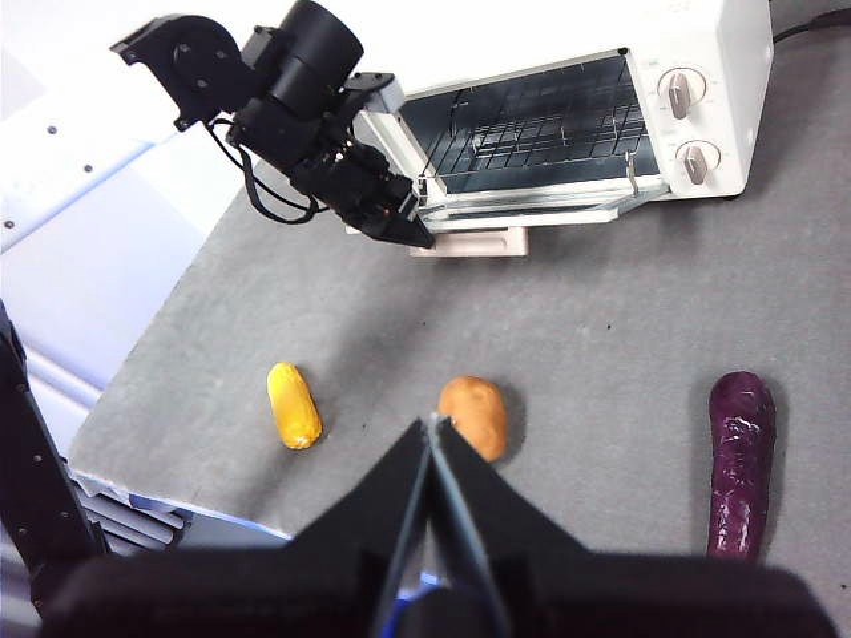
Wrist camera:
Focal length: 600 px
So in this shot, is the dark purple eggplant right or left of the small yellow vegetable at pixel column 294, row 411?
right

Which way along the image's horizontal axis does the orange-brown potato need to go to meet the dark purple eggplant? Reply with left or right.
right

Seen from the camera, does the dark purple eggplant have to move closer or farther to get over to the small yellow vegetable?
farther

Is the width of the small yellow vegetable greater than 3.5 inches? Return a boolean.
false

